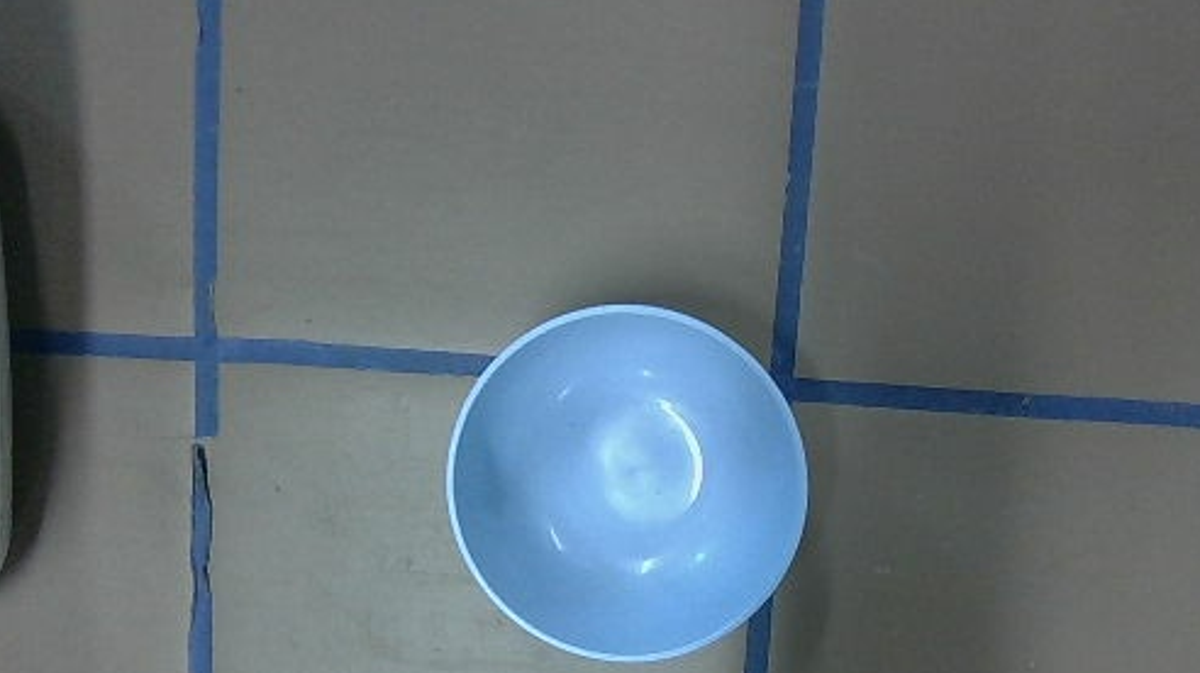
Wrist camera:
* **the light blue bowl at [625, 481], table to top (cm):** 5.0
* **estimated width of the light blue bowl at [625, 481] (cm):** 13.6
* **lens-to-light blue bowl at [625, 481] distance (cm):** 47.3
